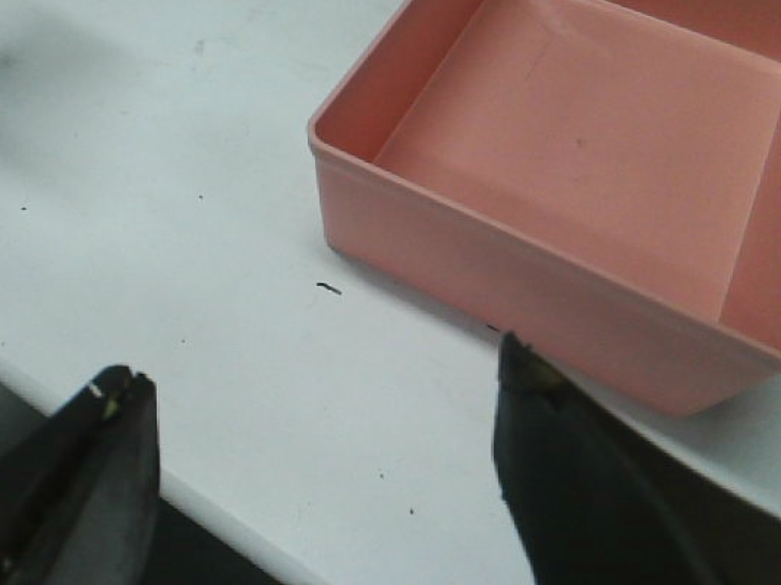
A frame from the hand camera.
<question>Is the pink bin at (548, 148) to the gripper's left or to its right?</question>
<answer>right</answer>
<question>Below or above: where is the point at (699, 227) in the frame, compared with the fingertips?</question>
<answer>above</answer>
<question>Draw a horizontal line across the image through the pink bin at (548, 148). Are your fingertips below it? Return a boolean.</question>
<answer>true</answer>
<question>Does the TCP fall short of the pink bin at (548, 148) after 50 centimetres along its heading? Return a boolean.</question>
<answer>false</answer>
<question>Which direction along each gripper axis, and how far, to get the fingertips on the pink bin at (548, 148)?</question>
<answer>15.2 centimetres to the right, 5.4 centimetres down, 36.2 centimetres forward</answer>
